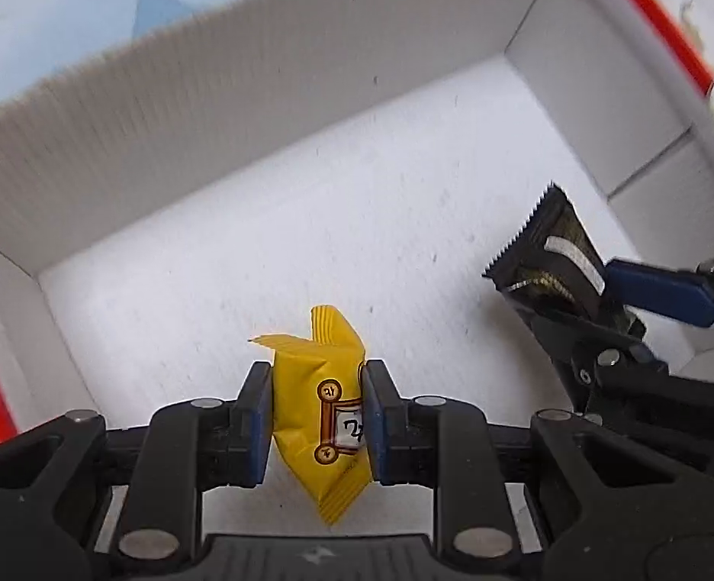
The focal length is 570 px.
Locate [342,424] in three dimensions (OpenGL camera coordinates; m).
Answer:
(-0.004, -0.034, -0.143)

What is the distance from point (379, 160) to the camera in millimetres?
270

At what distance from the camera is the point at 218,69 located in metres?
0.18

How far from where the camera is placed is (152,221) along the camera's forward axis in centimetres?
24.5

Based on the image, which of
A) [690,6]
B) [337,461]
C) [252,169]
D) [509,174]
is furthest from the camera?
[690,6]

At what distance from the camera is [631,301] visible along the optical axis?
0.20 m

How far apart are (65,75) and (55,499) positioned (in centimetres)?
12.6

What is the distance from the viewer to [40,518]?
60 millimetres

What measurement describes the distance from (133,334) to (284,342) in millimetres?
109

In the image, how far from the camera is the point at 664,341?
0.28 meters

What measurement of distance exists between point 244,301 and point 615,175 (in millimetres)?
194

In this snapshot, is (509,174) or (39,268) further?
(509,174)

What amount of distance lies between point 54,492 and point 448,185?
23.7 centimetres

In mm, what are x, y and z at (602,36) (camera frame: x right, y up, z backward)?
(115, 113, -225)

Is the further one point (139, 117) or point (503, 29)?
point (503, 29)

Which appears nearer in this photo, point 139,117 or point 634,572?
point 634,572

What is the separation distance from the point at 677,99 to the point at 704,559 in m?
0.21

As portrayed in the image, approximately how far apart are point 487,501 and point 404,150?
22.3cm

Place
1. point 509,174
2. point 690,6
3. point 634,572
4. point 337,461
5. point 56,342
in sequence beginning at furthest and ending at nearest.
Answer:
point 690,6 → point 509,174 → point 56,342 → point 337,461 → point 634,572

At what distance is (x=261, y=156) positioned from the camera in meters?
0.26

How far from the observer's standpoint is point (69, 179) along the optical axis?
184 mm

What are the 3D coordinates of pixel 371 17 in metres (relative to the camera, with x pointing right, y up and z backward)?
(0.007, 0.104, -0.201)

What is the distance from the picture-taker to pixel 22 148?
0.506ft
